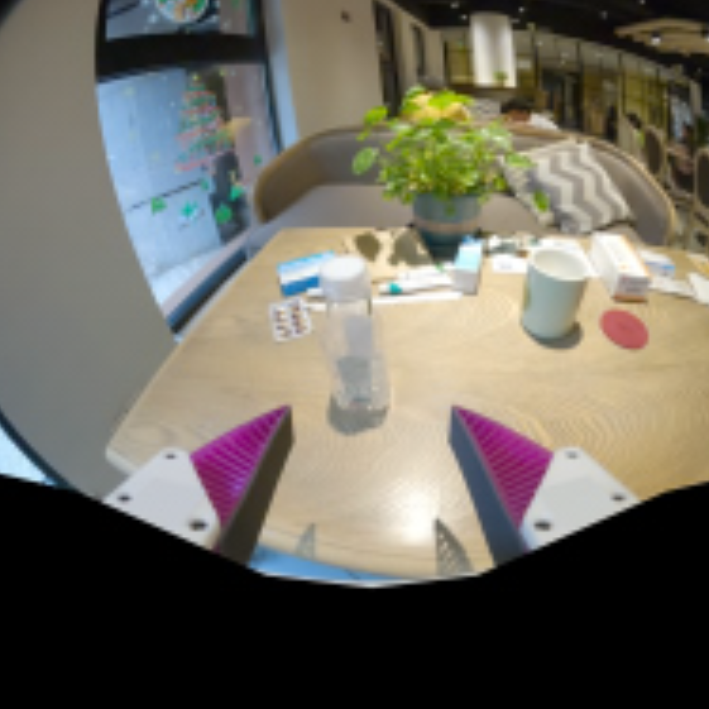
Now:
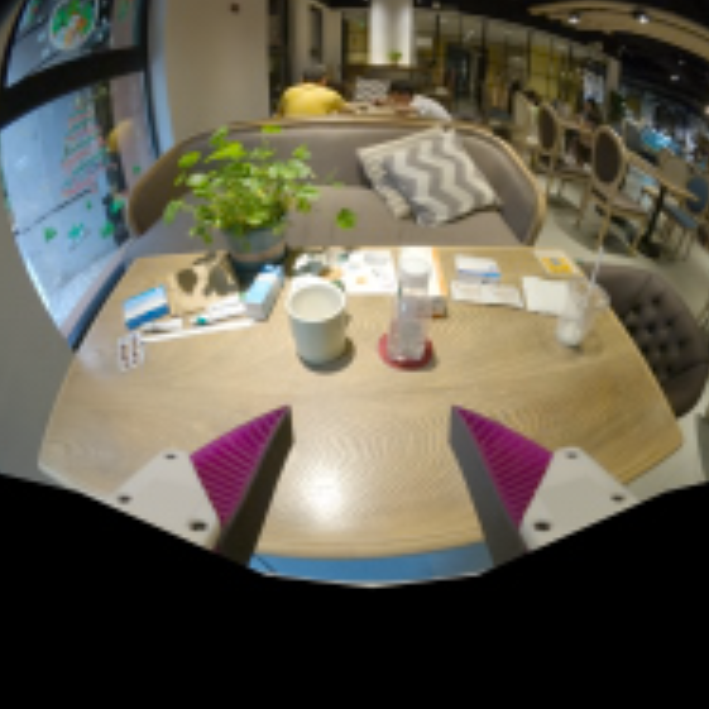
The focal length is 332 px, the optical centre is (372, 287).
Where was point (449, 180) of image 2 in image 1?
[590, 190]
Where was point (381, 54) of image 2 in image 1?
[486, 75]
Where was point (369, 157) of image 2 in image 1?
[512, 164]
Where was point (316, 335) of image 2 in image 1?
[564, 301]
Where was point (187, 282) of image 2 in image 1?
[367, 248]
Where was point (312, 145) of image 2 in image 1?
hidden
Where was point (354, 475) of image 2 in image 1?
[613, 457]
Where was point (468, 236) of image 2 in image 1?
hidden
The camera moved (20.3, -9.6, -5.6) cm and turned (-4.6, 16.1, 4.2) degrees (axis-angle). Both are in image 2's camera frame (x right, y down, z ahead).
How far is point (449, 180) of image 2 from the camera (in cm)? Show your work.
In image 1: (590, 190)
Lens distortion: too large to triangulate
Depth ≈ 131.5 cm
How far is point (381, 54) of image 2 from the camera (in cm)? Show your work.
In image 1: (486, 75)
Lens distortion: too large to triangulate
Depth ≈ 408.6 cm
